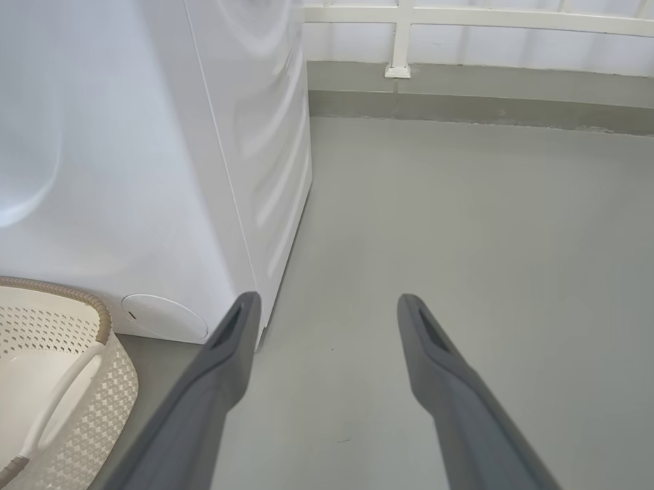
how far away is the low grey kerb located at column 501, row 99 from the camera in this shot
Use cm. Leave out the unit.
74.8
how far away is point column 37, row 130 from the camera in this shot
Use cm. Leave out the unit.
23.7
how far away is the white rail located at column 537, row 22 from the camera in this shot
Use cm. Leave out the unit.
71.6
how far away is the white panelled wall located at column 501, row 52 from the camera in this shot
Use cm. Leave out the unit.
84.8
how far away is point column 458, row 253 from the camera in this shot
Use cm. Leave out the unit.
52.4
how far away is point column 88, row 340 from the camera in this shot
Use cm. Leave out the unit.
38.9
